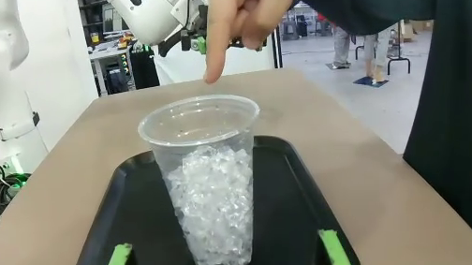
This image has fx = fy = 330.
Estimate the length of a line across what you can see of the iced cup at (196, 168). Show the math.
Physical span ~ 13.9 cm
Edge pixels: (192, 254), (200, 96)
Span in pixels = sqrt((200 - 192)**2 + (254 - 96)**2) = 158 px
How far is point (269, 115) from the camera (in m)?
0.63
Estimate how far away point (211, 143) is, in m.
0.22
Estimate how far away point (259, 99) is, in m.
0.71
